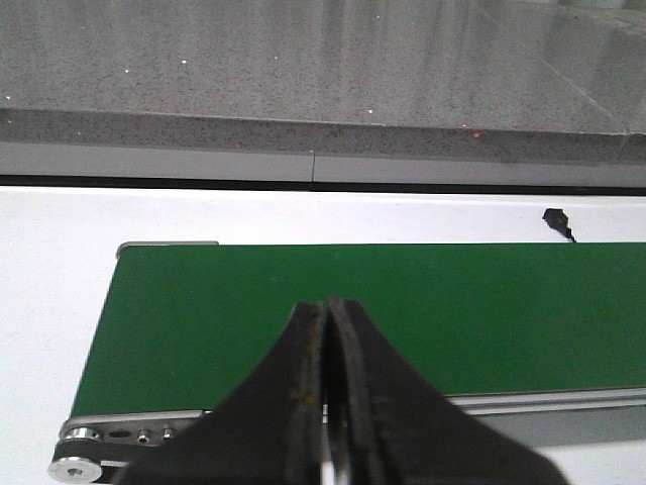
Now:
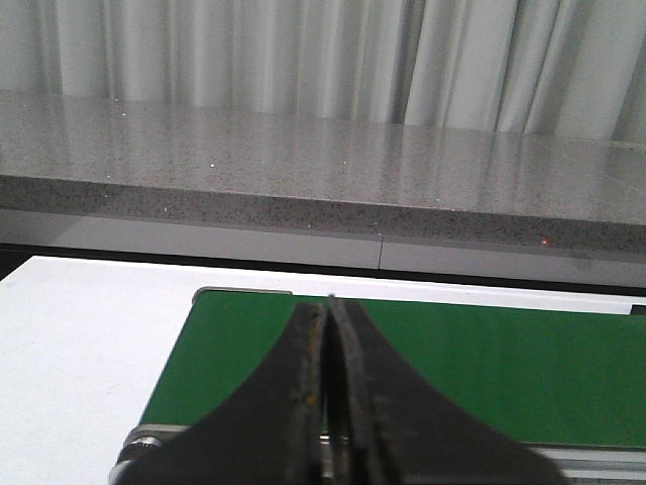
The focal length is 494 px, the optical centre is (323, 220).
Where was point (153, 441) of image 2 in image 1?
[86, 432]
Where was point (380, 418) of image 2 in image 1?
on the gripper
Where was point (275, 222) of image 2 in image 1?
[201, 143]
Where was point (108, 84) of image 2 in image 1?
out of view
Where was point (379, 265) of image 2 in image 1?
[310, 177]
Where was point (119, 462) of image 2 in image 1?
[57, 458]
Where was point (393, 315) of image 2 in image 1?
[317, 261]
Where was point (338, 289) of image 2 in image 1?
[273, 209]
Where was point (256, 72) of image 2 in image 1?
out of view
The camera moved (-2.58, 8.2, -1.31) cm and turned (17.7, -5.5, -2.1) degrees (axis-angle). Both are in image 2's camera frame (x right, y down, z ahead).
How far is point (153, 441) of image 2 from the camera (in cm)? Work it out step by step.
In image 1: (86, 432)
Lens distortion: small
With the camera's turn undone = (86, 432) rotated by (-17.7, 5.5, 2.1) degrees = (89, 621)
Shift in y = 621 - 441 = 180 px
Pixels from centre = 621 - 220 = 401 px
Depth = (focal length * move down - pixels from centre * move ahead) / shift = (494 * 8.2 - 401 * (-1.31)) / 180 = (4050.8 - (-525.31)) / 180 = 4576.11 / 180 = 25.4 cm
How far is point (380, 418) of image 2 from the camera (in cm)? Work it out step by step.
In image 1: it moves with the camera, so can't triangulate
Depth by eye ~ 6.9 cm
